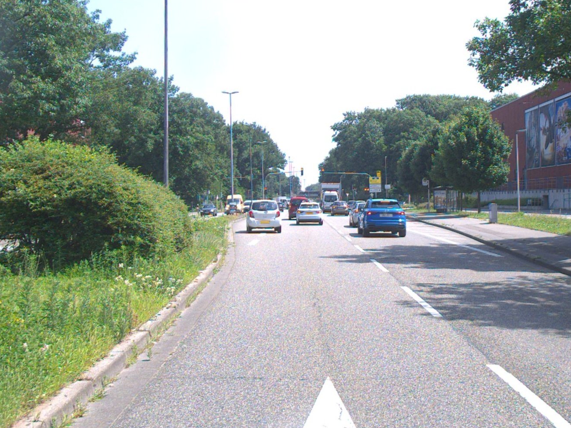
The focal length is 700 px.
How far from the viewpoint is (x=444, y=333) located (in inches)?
316

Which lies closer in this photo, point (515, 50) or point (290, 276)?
point (290, 276)

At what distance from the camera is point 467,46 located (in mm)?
22053

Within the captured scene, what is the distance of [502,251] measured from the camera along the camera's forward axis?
2129 cm

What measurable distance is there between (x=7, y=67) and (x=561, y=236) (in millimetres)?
28560

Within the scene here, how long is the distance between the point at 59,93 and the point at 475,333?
107 ft

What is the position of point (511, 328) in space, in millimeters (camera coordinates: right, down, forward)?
(2698, 1310, 8254)

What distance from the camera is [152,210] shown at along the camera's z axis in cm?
1160

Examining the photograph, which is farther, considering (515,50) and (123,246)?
(515,50)

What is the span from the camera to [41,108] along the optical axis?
117 ft

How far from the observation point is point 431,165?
224 feet

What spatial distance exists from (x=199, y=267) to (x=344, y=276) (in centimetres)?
291

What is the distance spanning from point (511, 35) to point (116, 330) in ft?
60.1

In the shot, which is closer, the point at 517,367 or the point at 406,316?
the point at 517,367

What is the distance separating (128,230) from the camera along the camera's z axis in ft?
36.5

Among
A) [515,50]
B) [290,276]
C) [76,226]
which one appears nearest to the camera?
[76,226]

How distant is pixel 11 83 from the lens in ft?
119

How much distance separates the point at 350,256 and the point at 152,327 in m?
11.7

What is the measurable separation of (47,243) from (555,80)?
1683 centimetres

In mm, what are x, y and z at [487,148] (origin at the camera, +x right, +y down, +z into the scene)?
(15438, -4806, 52681)

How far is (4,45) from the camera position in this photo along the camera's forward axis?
37.4 meters

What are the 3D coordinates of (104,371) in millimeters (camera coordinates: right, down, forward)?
(-1485, 1233, 5887)

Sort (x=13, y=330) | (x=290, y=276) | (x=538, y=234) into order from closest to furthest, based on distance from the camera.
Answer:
1. (x=13, y=330)
2. (x=290, y=276)
3. (x=538, y=234)
